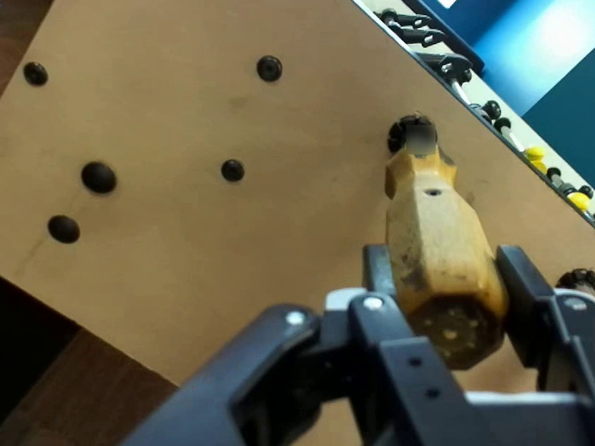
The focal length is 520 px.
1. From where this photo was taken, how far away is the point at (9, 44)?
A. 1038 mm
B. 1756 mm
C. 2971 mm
B. 1756 mm
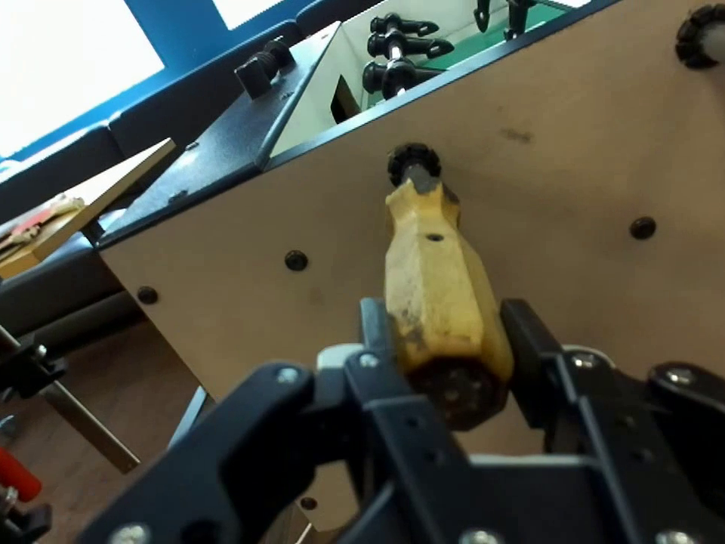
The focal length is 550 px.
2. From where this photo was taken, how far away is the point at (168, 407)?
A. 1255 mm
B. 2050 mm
B. 2050 mm
